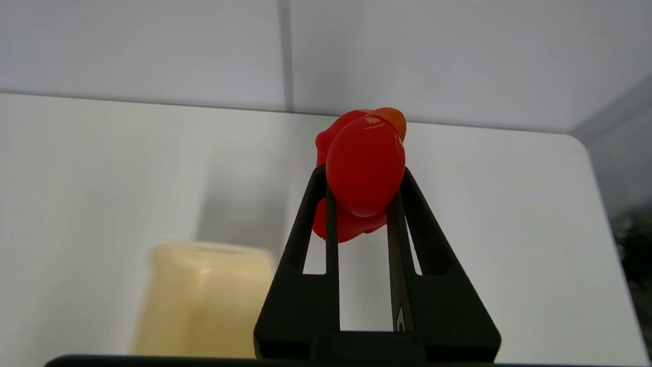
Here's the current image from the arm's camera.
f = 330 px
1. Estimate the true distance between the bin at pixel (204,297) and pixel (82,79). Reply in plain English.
Around 0.330 m.
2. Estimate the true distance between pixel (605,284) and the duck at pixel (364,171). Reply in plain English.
Around 0.467 m.
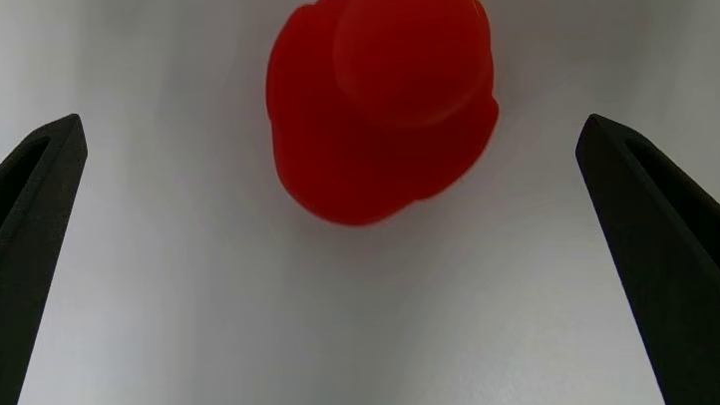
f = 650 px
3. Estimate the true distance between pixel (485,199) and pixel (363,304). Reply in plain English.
Around 0.043 m.
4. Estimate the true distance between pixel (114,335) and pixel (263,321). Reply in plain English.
Around 0.042 m.
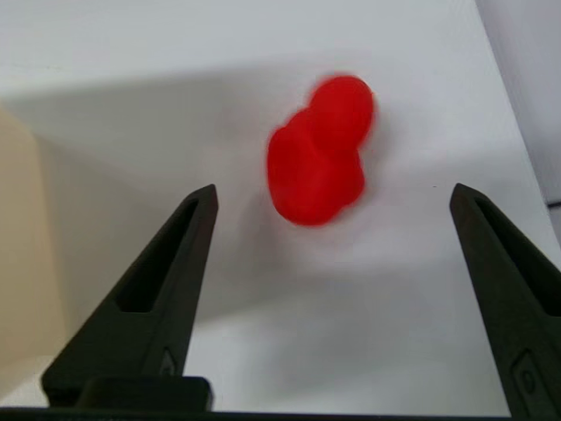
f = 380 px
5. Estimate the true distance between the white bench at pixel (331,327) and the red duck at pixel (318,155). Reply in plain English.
Around 0.078 m.
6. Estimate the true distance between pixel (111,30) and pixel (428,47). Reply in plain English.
Around 0.173 m.
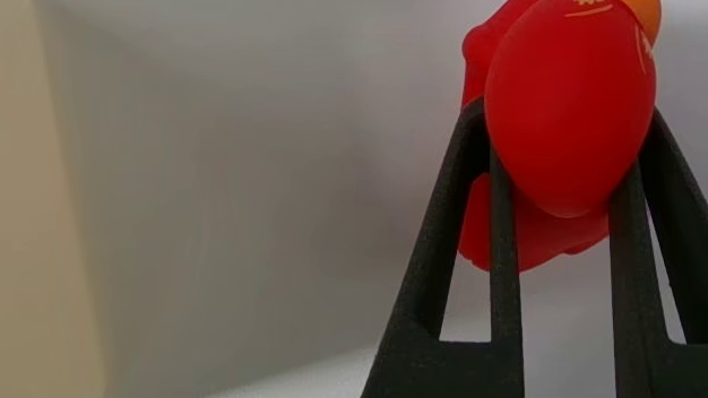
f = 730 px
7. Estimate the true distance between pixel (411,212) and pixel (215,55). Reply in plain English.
Around 0.056 m.
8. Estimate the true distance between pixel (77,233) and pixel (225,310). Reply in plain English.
Around 0.034 m.
